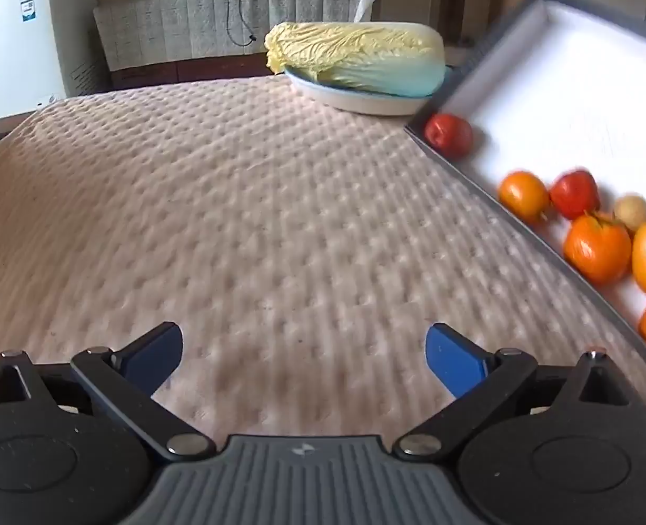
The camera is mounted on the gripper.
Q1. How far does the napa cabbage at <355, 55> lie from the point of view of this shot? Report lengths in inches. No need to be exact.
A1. The depth is 14 inches.

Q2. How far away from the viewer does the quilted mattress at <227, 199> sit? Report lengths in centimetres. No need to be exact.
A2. Approximately 26 centimetres.

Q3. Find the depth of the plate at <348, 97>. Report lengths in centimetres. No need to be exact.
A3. 34 centimetres.

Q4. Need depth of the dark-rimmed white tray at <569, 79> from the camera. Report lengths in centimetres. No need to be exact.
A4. Roughly 25 centimetres from the viewpoint.

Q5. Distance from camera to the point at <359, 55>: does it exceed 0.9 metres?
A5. nope

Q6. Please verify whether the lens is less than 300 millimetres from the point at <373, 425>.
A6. yep

